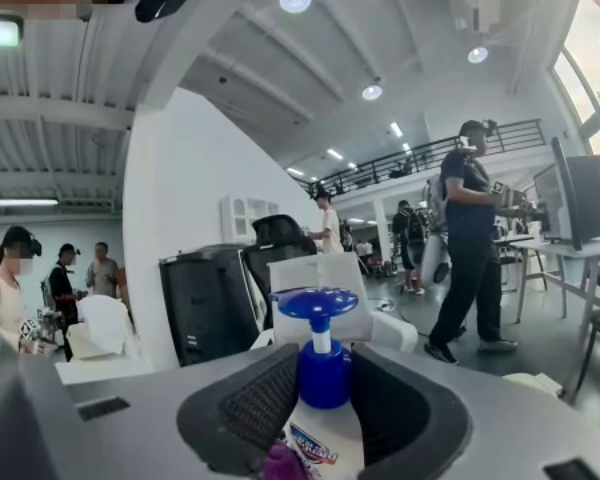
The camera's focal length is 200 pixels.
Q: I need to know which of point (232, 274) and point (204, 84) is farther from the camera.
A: Point (204, 84).
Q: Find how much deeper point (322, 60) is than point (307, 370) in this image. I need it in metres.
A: Approx. 4.26 meters.
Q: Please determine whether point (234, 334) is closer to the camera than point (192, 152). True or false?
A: True.
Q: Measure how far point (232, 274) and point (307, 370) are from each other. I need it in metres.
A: Approx. 1.39 meters.
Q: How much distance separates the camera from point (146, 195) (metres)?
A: Approx. 1.40 meters.
